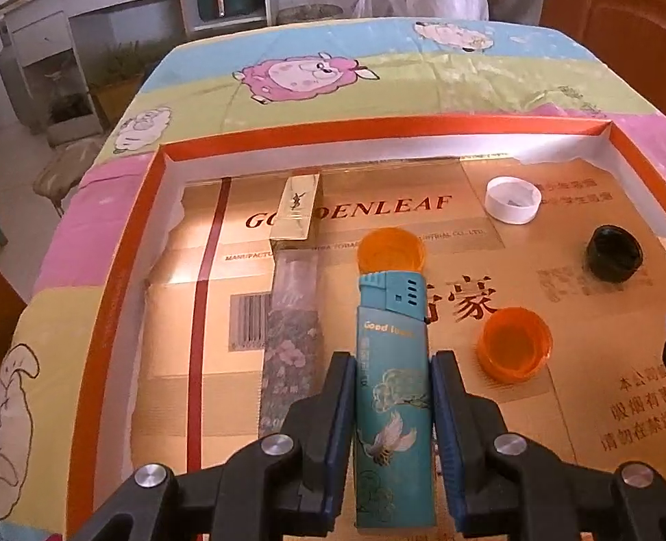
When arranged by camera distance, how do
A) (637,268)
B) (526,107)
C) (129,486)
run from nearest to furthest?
(129,486) → (637,268) → (526,107)

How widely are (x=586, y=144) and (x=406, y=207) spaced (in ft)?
0.461

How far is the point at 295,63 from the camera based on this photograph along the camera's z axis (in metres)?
0.383

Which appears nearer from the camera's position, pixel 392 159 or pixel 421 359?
pixel 421 359

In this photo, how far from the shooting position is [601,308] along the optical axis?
171 millimetres

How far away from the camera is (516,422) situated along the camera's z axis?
0.482ft

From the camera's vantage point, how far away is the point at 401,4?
1.134m

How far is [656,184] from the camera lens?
195 millimetres

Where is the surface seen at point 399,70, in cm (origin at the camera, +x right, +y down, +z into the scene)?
(5.7, -18.4, 35.4)

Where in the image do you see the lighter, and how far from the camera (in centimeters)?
[393,394], 11.4 centimeters

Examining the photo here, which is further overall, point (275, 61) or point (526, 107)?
point (275, 61)

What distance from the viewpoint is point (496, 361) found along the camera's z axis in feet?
0.516

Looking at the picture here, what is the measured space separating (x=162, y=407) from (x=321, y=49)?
38.0cm

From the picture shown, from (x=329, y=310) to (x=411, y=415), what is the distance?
8.1 cm

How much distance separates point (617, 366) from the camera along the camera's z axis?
15.3cm

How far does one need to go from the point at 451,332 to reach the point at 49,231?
59.87 inches

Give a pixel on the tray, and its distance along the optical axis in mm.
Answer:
(126, 257), 188 mm

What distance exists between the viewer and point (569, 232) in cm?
20.2

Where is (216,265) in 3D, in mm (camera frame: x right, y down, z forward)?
(-59, -2, 207)
